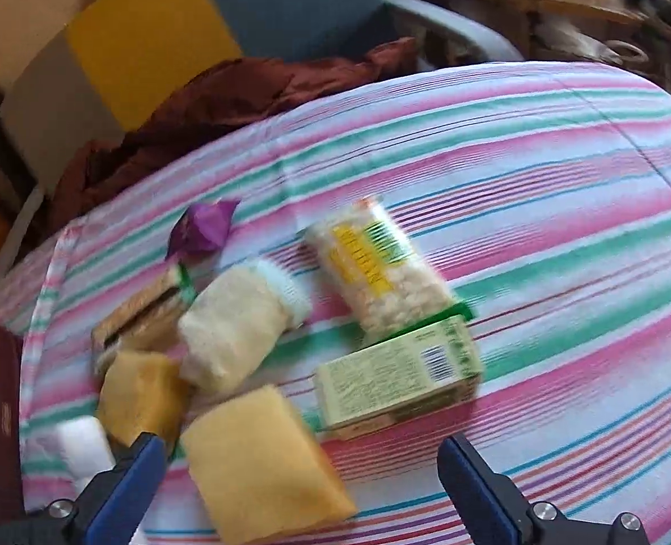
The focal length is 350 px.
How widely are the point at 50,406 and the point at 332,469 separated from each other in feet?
0.90

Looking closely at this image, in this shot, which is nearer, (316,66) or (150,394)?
(150,394)

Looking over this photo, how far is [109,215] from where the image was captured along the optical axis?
0.37 metres

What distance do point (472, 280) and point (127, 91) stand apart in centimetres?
92.8

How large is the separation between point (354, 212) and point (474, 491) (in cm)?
17.3

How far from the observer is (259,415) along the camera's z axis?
0.13 metres

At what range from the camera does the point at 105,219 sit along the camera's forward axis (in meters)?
0.37

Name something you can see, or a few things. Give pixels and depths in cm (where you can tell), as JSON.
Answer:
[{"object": "clear snack packet", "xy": [378, 274]}, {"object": "dark red booklet", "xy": [0, 409]}, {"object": "green carton", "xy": [401, 378], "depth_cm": 13.8}]

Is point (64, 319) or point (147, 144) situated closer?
point (64, 319)

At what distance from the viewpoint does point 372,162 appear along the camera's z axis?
27.2 cm

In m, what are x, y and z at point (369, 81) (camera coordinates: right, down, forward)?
(0.052, -0.267, 0.434)

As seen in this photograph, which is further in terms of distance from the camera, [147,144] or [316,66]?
[316,66]

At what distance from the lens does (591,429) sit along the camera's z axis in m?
0.12

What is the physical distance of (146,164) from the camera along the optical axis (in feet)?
1.50

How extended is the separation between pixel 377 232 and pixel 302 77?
37.3 cm

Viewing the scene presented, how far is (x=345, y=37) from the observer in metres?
0.71

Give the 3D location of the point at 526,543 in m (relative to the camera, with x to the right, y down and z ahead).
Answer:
(0.046, 0.057, 0.052)

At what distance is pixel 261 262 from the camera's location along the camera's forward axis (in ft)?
0.63
